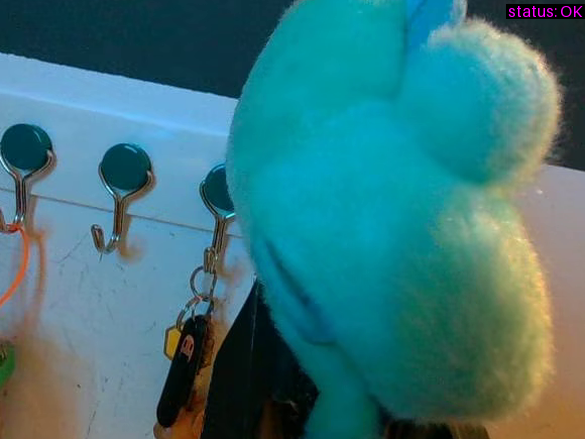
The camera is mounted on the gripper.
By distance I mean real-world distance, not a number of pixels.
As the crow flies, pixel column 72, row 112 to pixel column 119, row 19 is 43 millimeters.
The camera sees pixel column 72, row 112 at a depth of 166 millimeters.
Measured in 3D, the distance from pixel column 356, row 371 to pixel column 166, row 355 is 127 millimeters.
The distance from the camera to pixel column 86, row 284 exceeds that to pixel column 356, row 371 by 106 millimeters.
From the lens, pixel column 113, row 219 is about 167 millimeters away.
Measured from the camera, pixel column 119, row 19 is 167 millimeters away.
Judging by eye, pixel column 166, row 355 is 168 millimeters from the camera.
